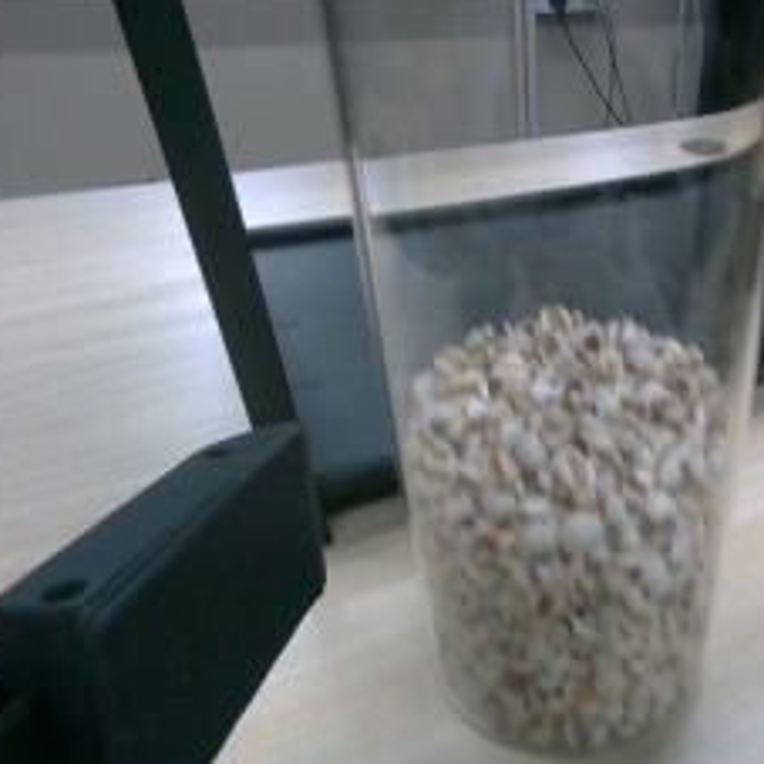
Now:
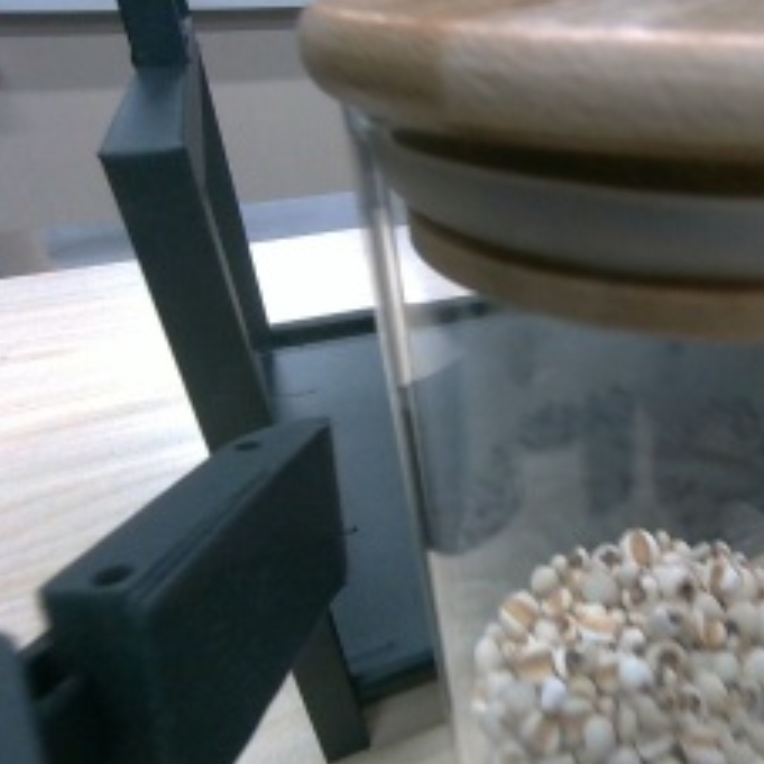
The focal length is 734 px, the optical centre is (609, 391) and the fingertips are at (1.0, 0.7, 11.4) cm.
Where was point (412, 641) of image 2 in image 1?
[372, 449]
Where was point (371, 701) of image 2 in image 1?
[335, 510]
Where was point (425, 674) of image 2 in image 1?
[386, 484]
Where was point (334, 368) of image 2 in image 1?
[306, 268]
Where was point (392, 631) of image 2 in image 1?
[354, 448]
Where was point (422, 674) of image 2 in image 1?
[383, 484]
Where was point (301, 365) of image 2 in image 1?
[272, 264]
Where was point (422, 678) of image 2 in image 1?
[384, 489]
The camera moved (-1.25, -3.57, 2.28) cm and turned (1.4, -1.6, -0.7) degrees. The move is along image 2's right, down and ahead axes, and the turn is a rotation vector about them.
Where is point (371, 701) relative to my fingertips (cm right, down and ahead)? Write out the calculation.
Match in image 1: (335, 510)
Lens distortion: small
Without the rotation = (335, 510) rotated by (-1.4, 1.6, 0.7) degrees = (356, 524)
Shift in y = 524 - 701 = -177 px
Pixels from centre = 524 - 391 = 133 px
Depth = (focal length * move down - pixels from centre * move ahead) / shift = (734 * (-3.57) - 133 * 2.28) / (-177) = (-2620.38 - 303.24) / (-177) = -2923.62 / (-177) = 16.5 cm
Right of the camera = (x - centre x) * depth / focal length = (371 - 609) * 16.5 / 734 = -5.4 cm
Down from the camera = (y - centre y) * depth / focal length = (701 - 391) * 16.5 / 734 = 7.0 cm
From the fingertips = (right, down, depth) - fingertips = (-5.4, 7.0, 16.5) - (1.0, 0.7, 11.4) = (-6.4, 6.3, 5.1) cm
Would the fingertips close on that exact spot? no
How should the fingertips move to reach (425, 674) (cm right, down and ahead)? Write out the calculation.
Match in image 1: (386, 484)
Lens distortion: small
Without the rotation = (386, 484) rotated by (-1.4, 1.6, 0.7) degrees = (406, 499)
Shift in y = 499 - 674 = -175 px
Pixels from centre = 499 - 391 = 108 px
Depth = (focal length * move down - pixels from centre * move ahead) / shift = (734 * (-3.57) - 108 * 2.28) / (-175) = (-2620.38 - 246.24) / (-175) = -2866.62 / (-175) = 16.4 cm
Right of the camera = (x - centre x) * depth / focal length = (425 - 609) * 16.4 / 734 = -4.1 cm
Down from the camera = (y - centre y) * depth / focal length = (674 - 391) * 16.4 / 734 = 6.3 cm
From the fingertips = (right, down, depth) - fingertips = (-4.1, 6.3, 16.4) - (1.0, 0.7, 11.4) = (-5.1, 5.6, 5.0) cm
Would the fingertips close on that exact spot? no
